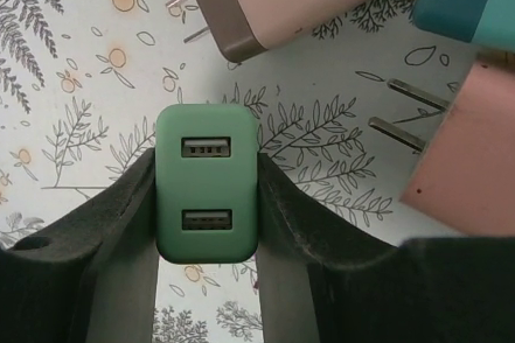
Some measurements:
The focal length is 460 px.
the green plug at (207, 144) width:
2.5cm.
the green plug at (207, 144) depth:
11.7cm.
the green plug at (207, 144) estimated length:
4.0cm.
